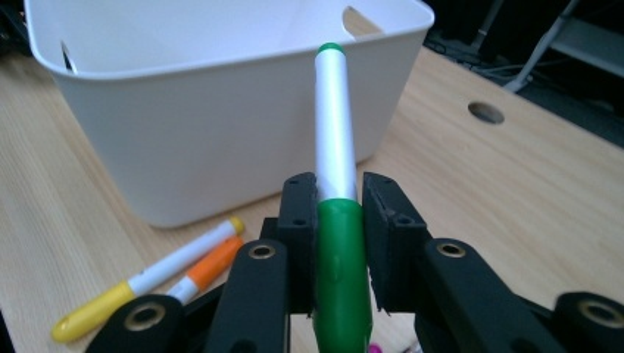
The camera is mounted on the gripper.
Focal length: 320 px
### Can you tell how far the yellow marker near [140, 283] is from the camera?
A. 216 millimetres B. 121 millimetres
A

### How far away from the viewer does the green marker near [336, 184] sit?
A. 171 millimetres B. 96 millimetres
B

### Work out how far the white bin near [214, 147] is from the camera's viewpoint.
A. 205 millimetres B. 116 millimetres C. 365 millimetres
A

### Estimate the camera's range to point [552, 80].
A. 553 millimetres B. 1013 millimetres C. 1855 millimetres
C

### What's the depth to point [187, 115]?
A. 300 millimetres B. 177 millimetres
B

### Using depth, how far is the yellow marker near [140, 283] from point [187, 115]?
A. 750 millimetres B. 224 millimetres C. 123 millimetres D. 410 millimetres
C

